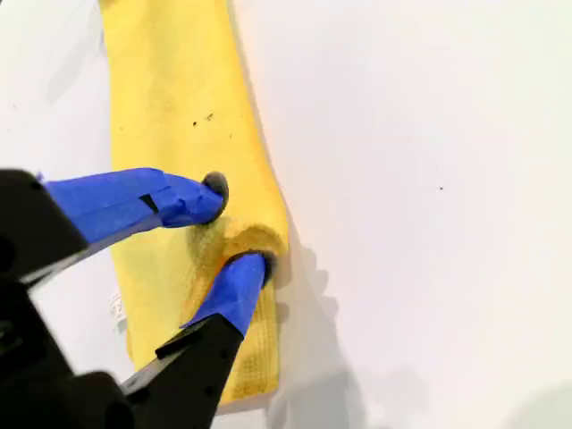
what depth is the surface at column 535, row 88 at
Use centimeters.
The depth is 13.9 cm.

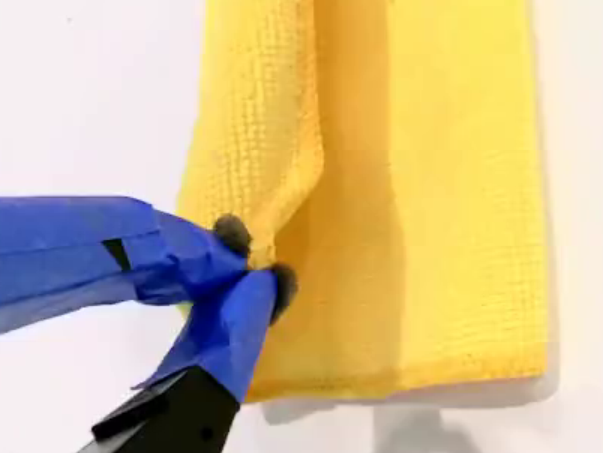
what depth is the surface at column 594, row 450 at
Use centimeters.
The depth is 14.9 cm.

